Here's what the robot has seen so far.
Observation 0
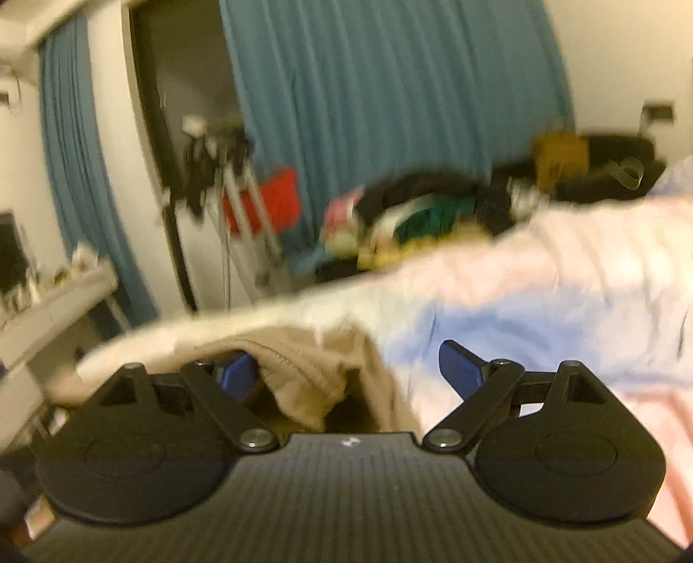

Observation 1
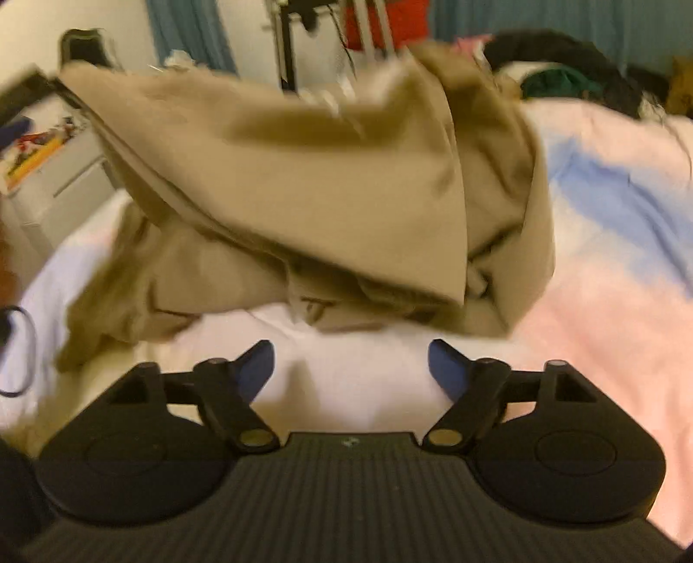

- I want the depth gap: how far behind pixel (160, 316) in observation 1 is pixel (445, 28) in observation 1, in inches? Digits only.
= 33.2
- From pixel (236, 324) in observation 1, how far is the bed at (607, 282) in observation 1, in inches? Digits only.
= 11.0
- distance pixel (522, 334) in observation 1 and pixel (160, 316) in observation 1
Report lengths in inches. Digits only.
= 10.0
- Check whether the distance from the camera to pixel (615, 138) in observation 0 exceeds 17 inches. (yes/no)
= Yes.
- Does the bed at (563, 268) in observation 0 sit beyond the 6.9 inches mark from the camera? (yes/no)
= Yes.
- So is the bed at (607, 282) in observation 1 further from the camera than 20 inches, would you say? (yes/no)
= No.
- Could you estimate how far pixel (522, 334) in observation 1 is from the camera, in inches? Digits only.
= 7.2
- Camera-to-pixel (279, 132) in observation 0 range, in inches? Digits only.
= 53.8
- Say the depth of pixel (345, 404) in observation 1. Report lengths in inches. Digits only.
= 6.6
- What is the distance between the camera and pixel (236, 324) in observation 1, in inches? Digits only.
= 8.6
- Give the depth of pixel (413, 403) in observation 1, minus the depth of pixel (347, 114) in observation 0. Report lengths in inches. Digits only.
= -47.7
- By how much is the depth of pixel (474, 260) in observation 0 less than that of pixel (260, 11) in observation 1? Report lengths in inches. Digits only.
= 28.8
